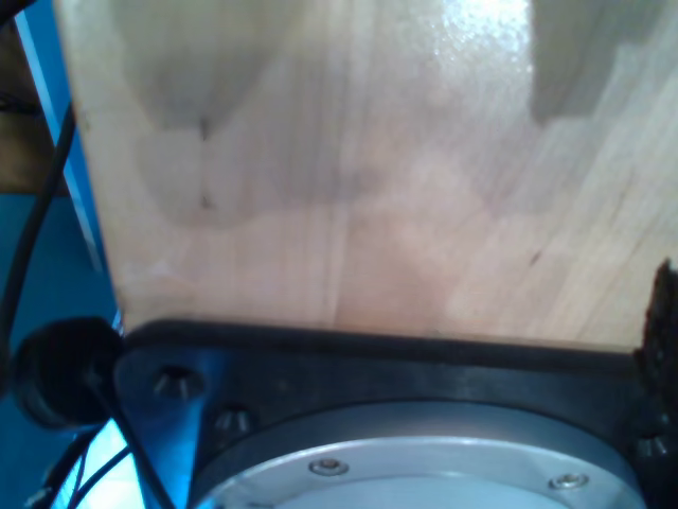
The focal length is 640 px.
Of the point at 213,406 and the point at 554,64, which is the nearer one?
the point at 554,64

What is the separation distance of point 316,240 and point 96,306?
38.40 inches

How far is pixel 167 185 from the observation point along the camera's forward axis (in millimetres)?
102

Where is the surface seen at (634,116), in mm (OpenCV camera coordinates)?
(43, -20, 94)

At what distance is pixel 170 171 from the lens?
0.100 m

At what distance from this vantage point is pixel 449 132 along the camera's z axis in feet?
0.314

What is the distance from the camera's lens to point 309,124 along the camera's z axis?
95 millimetres

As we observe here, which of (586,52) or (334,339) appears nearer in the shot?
(586,52)

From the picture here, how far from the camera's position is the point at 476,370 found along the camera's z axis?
0.416ft

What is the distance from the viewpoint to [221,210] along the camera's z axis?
106 mm

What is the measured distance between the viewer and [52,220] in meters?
1.068

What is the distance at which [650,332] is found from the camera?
12.9 centimetres

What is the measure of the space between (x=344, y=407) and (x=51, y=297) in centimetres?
97.7

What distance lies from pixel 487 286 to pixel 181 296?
57mm

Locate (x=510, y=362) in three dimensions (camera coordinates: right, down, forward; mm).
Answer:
(34, 20, 128)

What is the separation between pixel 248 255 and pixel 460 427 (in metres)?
0.056

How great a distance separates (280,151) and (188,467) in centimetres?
8.7

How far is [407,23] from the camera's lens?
8.5 centimetres

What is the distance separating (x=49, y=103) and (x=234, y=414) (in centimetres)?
88.8

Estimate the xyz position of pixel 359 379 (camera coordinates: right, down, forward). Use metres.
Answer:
(0.005, 0.024, 0.129)
